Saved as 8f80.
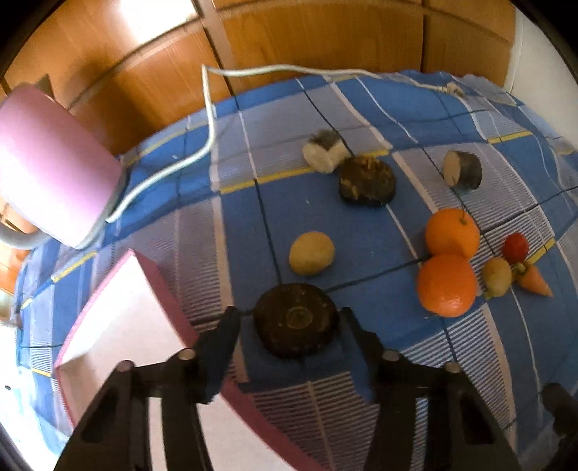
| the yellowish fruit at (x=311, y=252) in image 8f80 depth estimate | 131 millimeters |
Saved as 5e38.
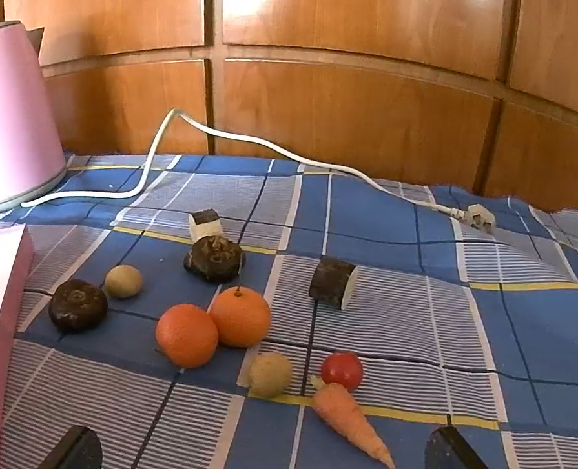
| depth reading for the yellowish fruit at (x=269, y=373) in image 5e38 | 214 millimeters |
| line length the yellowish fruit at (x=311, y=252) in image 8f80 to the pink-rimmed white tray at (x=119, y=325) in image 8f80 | 174 millimeters |
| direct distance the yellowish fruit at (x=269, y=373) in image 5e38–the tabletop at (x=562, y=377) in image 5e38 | 233 millimeters |
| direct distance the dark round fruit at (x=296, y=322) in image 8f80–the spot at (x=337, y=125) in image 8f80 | 207 millimeters |
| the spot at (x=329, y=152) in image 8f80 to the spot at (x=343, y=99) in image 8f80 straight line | 145 millimeters |
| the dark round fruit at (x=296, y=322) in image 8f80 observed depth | 110 millimeters |
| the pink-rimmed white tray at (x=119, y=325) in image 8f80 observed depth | 146 millimeters |
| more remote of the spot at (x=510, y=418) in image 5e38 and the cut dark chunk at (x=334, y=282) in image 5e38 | The cut dark chunk at (x=334, y=282) in image 5e38 |
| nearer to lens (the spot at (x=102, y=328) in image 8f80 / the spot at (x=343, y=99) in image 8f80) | The spot at (x=102, y=328) in image 8f80 |
